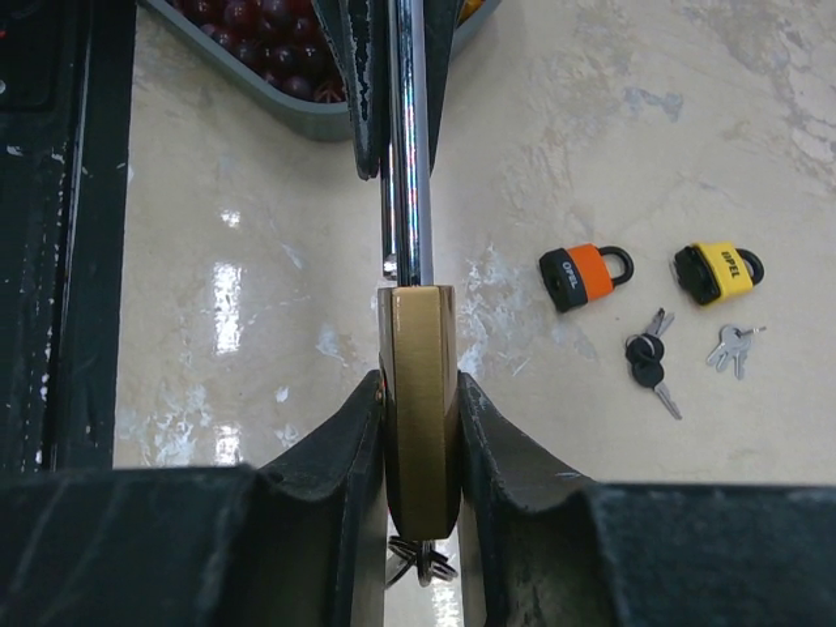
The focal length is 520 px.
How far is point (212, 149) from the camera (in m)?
0.391
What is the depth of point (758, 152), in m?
0.455
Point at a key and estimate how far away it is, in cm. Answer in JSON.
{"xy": [648, 375], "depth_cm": 37.5}
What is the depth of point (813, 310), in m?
0.419
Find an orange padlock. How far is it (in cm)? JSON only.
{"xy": [576, 273], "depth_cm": 37.4}
